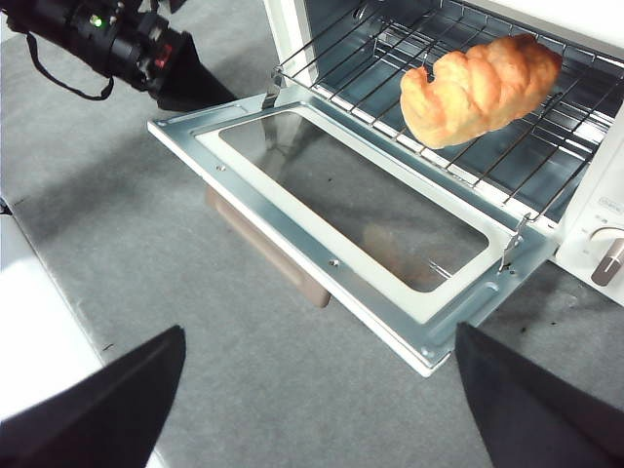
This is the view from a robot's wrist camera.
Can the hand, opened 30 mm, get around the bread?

no

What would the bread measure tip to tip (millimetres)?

Roughly 113 mm at its longest.

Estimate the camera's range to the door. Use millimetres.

Maybe 289 mm.

